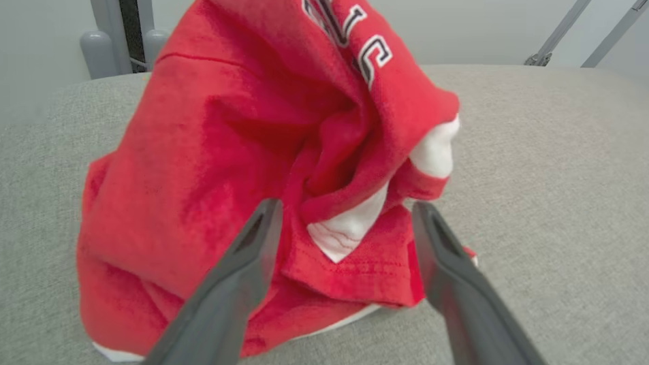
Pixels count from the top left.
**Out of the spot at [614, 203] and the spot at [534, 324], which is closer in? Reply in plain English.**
The spot at [534, 324], I think.

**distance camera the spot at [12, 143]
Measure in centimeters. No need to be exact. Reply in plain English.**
Estimated at 23cm.

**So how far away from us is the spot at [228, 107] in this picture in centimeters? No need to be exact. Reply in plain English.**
Estimated at 14cm.

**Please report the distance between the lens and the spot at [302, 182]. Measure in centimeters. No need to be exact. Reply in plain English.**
It's about 14cm away.

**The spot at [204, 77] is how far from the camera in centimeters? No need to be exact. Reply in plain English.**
About 14cm from the camera.

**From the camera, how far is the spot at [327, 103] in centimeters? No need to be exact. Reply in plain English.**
I'd say 13cm.

